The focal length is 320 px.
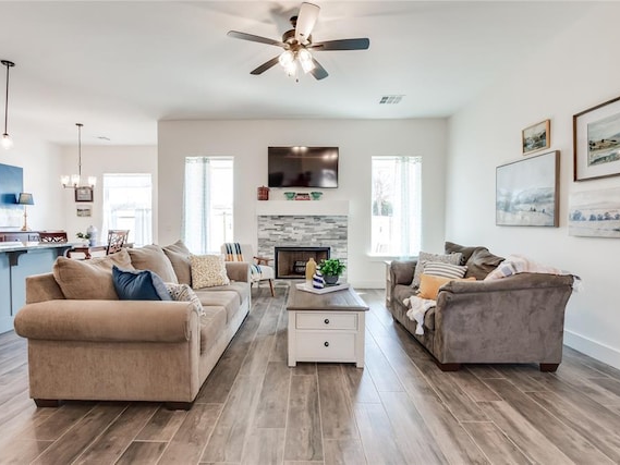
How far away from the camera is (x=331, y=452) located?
1603mm

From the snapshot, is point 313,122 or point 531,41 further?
point 313,122

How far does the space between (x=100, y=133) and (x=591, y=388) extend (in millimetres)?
8140

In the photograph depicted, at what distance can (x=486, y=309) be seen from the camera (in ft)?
8.18

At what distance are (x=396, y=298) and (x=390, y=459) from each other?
7.13 feet

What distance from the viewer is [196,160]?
5720mm

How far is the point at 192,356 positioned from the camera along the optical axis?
1.91 meters

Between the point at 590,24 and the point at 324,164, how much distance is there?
3591 mm

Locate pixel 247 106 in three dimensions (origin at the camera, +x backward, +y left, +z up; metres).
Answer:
(-4.97, 0.98, 1.98)

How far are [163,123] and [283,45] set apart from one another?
3.79 m

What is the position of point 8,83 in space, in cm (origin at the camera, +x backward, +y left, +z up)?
(-403, 391, 193)

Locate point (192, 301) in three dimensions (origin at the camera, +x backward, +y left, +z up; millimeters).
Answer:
(-2174, 812, -472)

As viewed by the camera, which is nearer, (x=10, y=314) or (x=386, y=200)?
(x=10, y=314)

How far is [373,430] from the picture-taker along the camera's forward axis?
1783mm

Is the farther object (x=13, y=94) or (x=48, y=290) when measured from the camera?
(x=13, y=94)

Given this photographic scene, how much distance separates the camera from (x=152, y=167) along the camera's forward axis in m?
7.45

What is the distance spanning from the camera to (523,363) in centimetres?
261

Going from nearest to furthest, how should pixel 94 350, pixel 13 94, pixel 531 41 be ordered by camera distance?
pixel 94 350 < pixel 531 41 < pixel 13 94

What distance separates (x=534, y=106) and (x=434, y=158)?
2166mm

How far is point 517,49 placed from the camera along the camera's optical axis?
11.2 ft

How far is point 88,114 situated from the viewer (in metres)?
5.34

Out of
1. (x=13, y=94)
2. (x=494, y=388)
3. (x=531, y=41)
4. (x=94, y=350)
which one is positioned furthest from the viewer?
(x=13, y=94)

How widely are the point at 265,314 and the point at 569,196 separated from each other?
11.3ft
